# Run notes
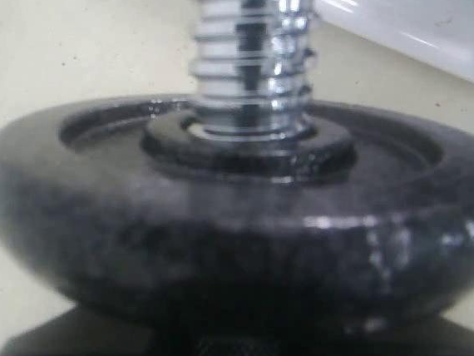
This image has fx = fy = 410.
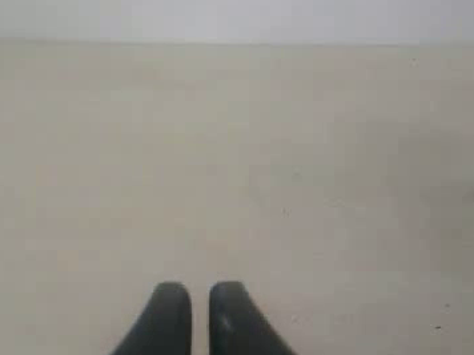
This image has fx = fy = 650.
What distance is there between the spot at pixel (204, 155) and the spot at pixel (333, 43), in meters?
Estimated: 0.246 m.
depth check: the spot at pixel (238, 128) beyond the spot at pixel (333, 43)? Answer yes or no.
No
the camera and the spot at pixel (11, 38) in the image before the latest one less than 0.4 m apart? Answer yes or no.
Yes
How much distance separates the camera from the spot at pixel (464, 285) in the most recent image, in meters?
The depth is 0.381 m.
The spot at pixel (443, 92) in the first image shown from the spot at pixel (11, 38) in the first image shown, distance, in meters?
Around 0.204 m, point to point.
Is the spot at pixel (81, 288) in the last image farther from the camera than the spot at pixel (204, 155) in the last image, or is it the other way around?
I'd go with the spot at pixel (204, 155) in the last image.
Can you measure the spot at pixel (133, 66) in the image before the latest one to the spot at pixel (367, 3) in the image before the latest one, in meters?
It's about 0.111 m.
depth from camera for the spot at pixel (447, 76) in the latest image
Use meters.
The camera is 0.618 m from the spot at pixel (447, 76) in the latest image.
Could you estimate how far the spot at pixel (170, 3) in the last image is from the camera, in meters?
The spot at pixel (170, 3) in the last image sits about 0.650 m away.
